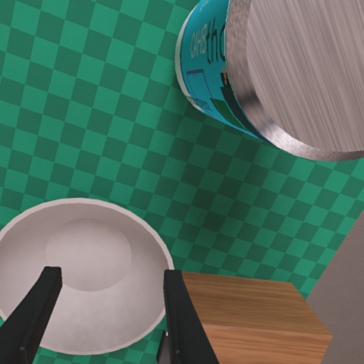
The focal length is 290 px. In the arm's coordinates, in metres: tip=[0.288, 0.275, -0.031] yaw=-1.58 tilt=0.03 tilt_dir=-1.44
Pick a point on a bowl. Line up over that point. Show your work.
Bowl: at (93, 273)
Spot straight below the gripper: (119, 212)
Offset right in the picture ≈ -0.019 m
Offset up in the picture ≈ -0.060 m
Picture right, in the arm's axes = (cos(yaw), sin(yaw)) = (cos(-1.58), sin(-1.58)) = (-0.009, -1.000)
Picture up, in the arm's axes = (-sin(yaw), cos(yaw)) = (1.000, -0.009)
Move = offset right × picture right + offset up × picture up = -0.019 × (-0.009, -1.000) + (-0.060) × (1.000, -0.009) = (-0.060, 0.020) m
Goal = tip + move = (0.288, 0.275) + (-0.060, 0.020) = (0.228, 0.295) m
Length of the move = √((-0.060)² + 0.020²) = 0.063 m
Lined up already (within 0.02 m)? 0.063 ≥ 0.02, so no
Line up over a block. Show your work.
Block: at (256, 320)
Spot straight below the gripper: (119, 212)
Offset right in the picture ≈ 0.090 m
Offset up in the picture ≈ -0.065 m
Picture right, in the arm's axes = (cos(yaw), sin(yaw)) = (cos(-1.58), sin(-1.58)) = (-0.009, -1.000)
Picture up, in the arm's axes = (-sin(yaw), cos(yaw)) = (1.000, -0.009)
Move = offset right × picture right + offset up × picture up = 0.090 × (-0.009, -1.000) + (-0.065) × (1.000, -0.009) = (-0.066, -0.089) m
Goal = tip + move = (0.288, 0.275) + (-0.066, -0.089) = (0.222, 0.186) m
Length of the move = √((-0.066)² + (-0.089)²) = 0.111 m
Lined up already (within 0.02 m)? 0.111 ≥ 0.02, so no
